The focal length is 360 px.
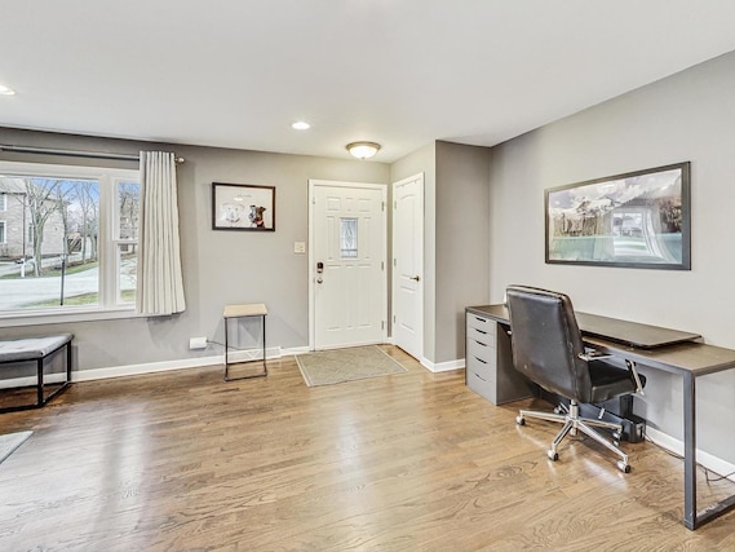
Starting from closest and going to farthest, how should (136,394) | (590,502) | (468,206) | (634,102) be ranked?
(590,502)
(634,102)
(136,394)
(468,206)

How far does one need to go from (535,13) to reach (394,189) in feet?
9.18

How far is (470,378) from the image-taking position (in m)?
3.29

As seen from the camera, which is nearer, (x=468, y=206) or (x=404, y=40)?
(x=404, y=40)

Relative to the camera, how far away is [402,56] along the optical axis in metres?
2.06

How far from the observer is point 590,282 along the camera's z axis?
2871 millimetres

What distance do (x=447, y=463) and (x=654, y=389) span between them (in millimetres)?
1516

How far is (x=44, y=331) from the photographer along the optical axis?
10.6ft

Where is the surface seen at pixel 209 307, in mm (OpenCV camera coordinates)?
(-1717, 336, 3835)

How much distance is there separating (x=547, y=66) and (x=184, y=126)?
9.43 feet

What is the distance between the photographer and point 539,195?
3314 mm

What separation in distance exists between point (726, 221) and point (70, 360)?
513cm

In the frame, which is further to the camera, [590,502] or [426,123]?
[426,123]

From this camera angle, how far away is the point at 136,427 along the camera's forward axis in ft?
8.28

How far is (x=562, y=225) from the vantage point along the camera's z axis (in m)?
3.07

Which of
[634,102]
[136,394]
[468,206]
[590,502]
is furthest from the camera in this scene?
[468,206]

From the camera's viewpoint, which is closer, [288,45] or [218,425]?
[288,45]

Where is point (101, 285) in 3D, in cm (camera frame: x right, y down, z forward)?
(-263, 9, 345)

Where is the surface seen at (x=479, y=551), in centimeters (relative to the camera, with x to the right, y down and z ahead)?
(47, 116, 153)

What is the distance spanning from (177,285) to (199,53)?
2278mm

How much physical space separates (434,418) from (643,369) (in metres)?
1.49

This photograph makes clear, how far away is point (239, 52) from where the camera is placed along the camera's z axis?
1983mm

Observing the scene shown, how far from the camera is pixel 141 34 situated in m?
1.81
